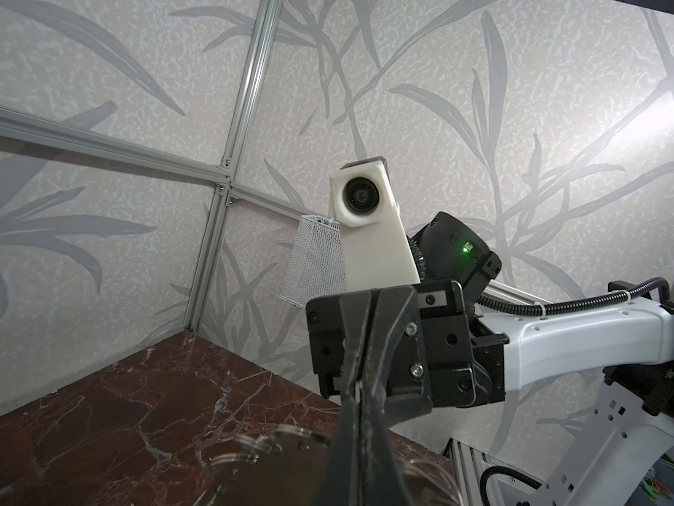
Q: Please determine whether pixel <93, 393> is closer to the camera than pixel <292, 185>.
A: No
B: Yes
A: B
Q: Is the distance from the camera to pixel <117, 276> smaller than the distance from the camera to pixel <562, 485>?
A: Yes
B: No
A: B
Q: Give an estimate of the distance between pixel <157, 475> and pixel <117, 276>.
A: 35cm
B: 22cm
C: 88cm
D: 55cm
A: A
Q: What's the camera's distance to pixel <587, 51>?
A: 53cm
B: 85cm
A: A
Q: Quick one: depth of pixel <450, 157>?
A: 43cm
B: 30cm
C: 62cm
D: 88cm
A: C
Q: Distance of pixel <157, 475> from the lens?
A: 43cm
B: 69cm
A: A
